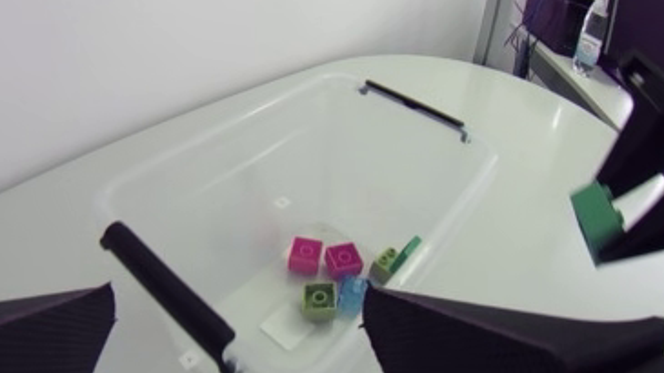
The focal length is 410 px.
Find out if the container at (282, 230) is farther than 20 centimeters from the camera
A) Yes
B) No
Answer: A
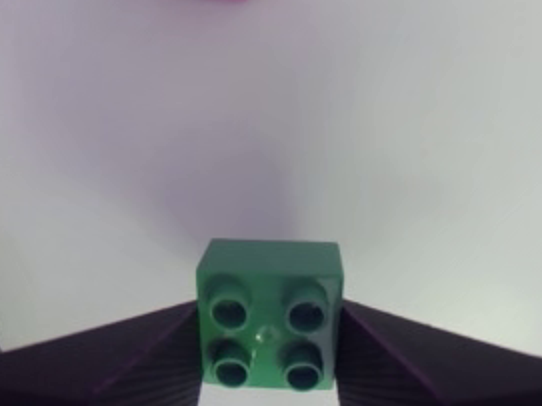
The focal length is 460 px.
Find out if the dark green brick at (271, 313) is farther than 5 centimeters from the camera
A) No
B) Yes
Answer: B
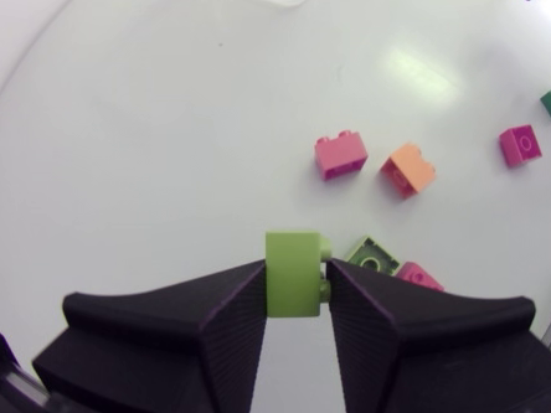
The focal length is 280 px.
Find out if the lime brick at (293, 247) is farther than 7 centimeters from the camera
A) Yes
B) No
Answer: A
